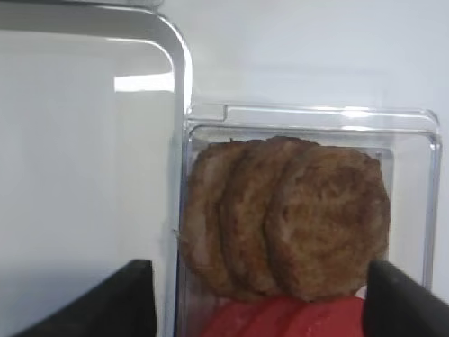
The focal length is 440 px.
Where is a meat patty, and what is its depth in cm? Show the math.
Pixel: (327, 225)
Endpoints: (327, 147), (327, 296)
Apparent span = 296 - 147 = 149 px
Physical span ~ 7.9 cm
Depth = focal length * physical span / apparent span = 440 * 7.9 / 149 = 23.3 cm
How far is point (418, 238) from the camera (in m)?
0.284
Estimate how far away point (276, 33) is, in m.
0.268
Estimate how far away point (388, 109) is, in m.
0.277
